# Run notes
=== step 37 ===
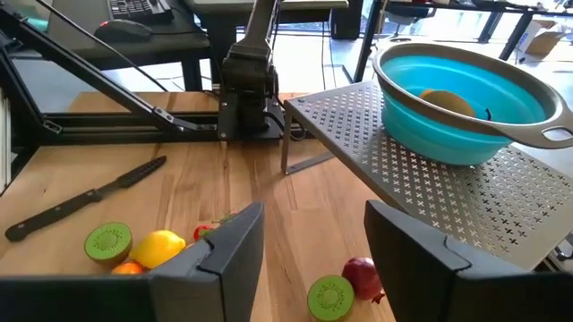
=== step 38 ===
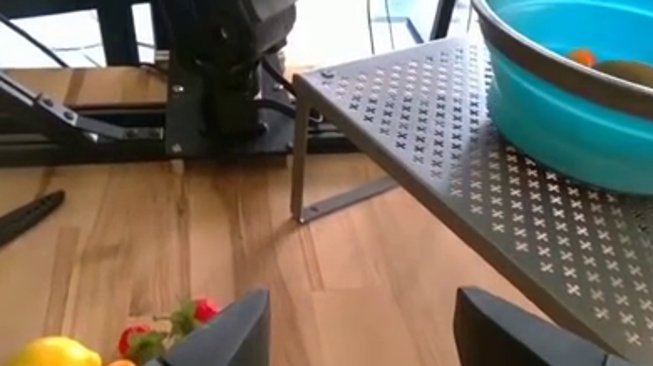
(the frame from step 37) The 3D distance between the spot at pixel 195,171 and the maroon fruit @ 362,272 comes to 300 mm.
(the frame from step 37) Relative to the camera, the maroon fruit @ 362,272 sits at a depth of 322 mm.
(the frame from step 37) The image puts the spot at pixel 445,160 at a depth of 315 mm.
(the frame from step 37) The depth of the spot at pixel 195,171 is 473 mm.
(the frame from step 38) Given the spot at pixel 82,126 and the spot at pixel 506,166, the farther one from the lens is the spot at pixel 82,126.
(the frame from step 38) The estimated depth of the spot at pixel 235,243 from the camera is 438 mm.
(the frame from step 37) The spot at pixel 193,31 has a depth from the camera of 741 mm.
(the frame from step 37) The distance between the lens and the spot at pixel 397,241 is 80 mm.
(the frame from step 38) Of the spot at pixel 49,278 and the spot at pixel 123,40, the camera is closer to the spot at pixel 49,278.
